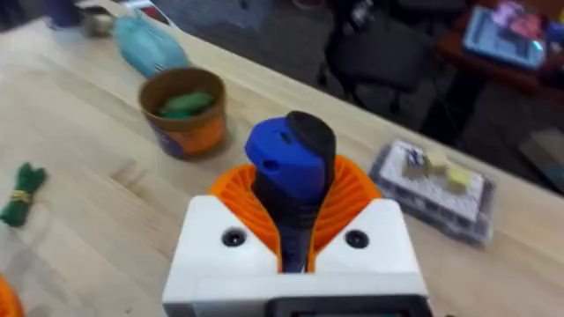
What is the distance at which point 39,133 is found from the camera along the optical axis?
53.4 cm

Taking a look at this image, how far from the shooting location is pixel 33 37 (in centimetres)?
70.7

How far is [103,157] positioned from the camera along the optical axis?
518 millimetres

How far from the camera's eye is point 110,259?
1.367 ft

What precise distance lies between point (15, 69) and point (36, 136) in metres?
0.210

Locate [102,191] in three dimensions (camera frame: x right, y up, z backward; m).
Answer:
(-0.272, -0.056, -0.478)

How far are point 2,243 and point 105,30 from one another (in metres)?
0.515

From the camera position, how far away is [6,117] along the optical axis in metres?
0.546

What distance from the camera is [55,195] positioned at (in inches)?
18.21

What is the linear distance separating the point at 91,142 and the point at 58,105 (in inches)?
4.69

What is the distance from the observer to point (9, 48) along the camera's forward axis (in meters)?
0.671

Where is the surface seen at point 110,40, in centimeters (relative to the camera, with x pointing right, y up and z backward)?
(-40.0, 26.0, -73.4)

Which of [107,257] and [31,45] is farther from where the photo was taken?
[31,45]

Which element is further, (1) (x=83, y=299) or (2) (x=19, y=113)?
(2) (x=19, y=113)

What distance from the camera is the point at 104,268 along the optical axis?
0.408 meters

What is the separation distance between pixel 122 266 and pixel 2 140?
0.313 m

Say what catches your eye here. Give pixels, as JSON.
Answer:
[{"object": "screwdriver", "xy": [286, 167]}]
